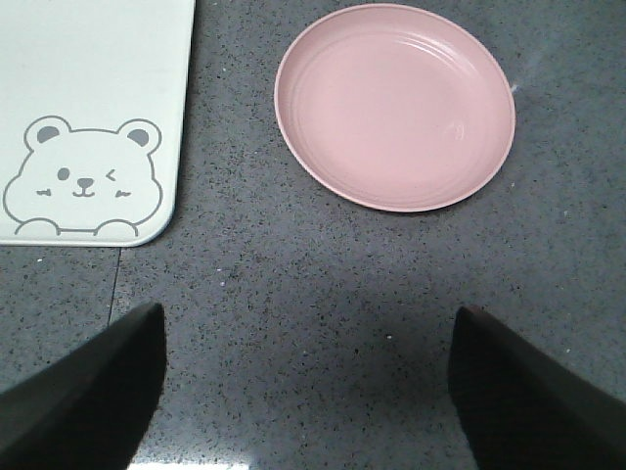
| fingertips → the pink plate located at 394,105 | 34 centimeters |
